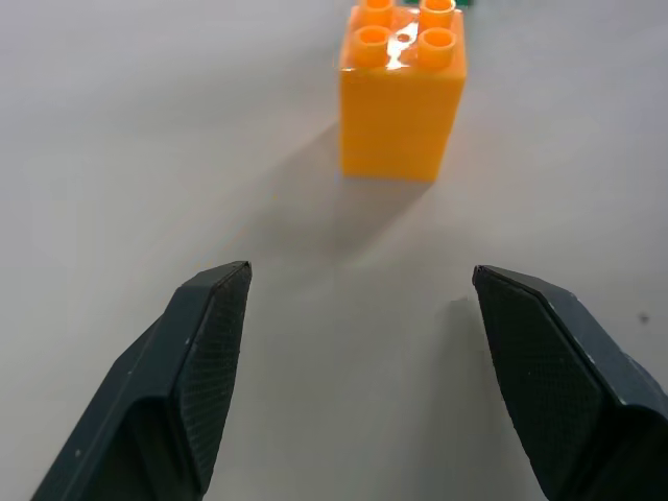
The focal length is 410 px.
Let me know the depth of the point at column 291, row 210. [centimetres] 13
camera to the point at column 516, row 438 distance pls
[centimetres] 9
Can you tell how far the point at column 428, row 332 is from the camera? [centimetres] 10
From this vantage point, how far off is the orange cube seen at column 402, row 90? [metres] 0.11
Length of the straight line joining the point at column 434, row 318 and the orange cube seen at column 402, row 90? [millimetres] 60
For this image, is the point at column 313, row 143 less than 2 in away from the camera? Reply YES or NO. NO.
